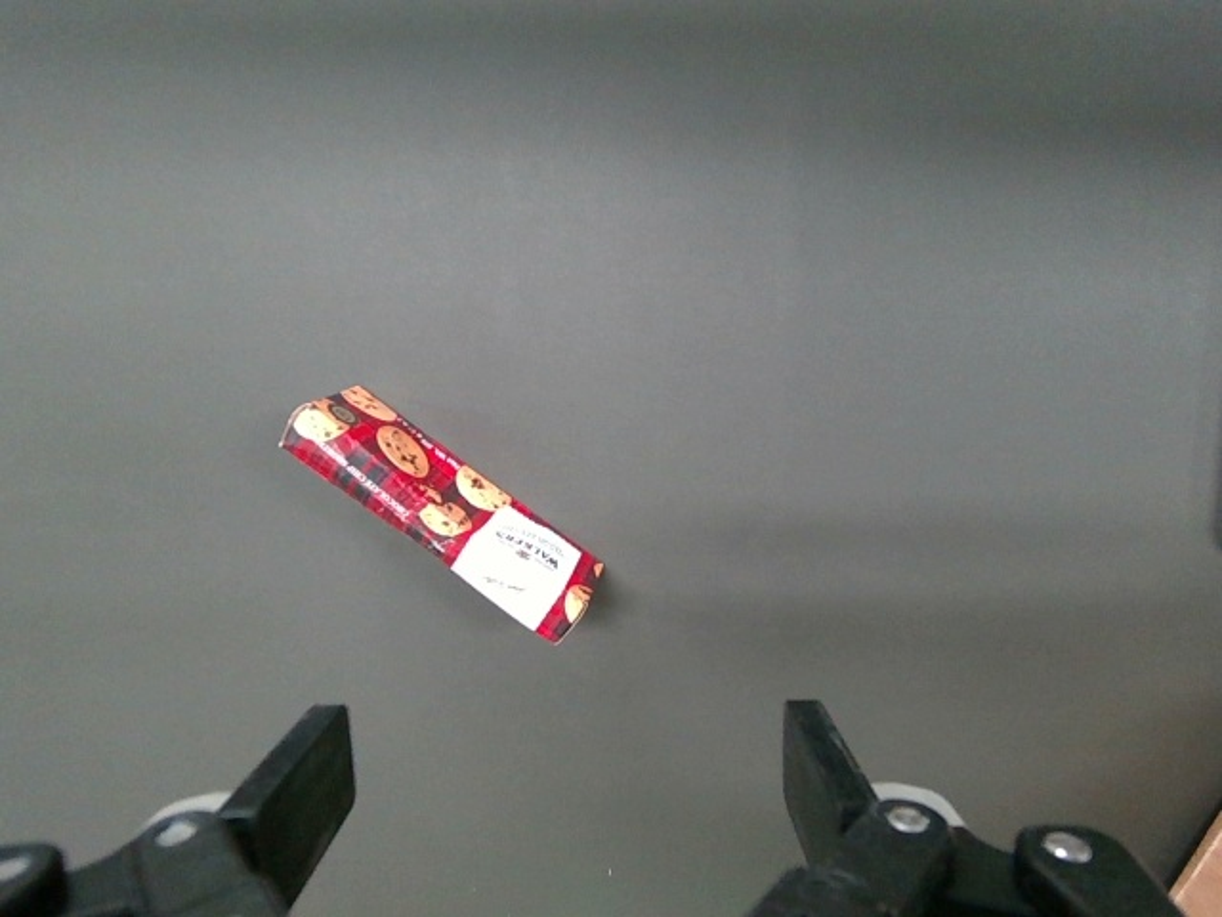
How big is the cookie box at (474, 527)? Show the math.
Actual span ≈ 23.5 cm
Opposite edges: (306, 404), (585, 609)
Span in the image = √((585 − 306)² + (609 − 404)²) = 346 px
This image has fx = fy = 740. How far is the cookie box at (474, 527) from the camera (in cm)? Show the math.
Distance from the camera = focal length × actual span ÷ span in the image = 740 × 23.5 ÷ 346 = 50.3 cm
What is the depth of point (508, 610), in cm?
51.2
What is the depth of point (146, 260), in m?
0.526
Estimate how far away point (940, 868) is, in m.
0.090
